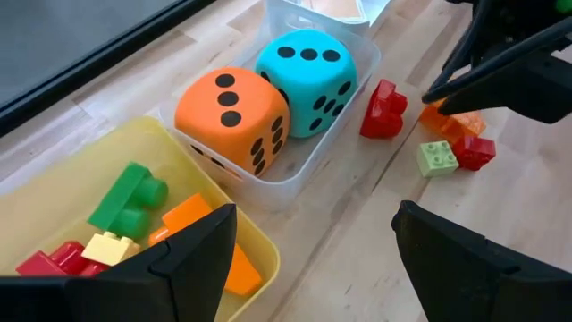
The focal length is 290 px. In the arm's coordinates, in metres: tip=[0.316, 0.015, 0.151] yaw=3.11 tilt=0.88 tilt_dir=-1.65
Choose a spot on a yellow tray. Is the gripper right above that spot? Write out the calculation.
Yellow tray: pixel (54, 192)
Going straight down, the gripper lands at: (292, 281)
Gap right in the image ≈ -0.208 m
Gap up in the image ≈ 0.066 m
Image right, in the arm's axes = (cos(yaw), sin(yaw)) = (cos(3.11), sin(3.11)) = (-1.000, 0.032)
Image up, in the arm's axes = (-sin(yaw), cos(yaw)) = (-0.032, -1.000)
Move = gap right × image right + gap up × image up = -0.208 × (-1.000, 0.032) + 0.066 × (-0.032, -1.000) = (0.206, -0.073) m
New position = tip + move = (0.316, 0.015) + (0.206, -0.073) = (0.522, -0.058) m
Length of the move = √(0.206² + (-0.073)²) = 0.219 m
Lined up (within 0.02 m)? 0.219 ≥ 0.02, so no
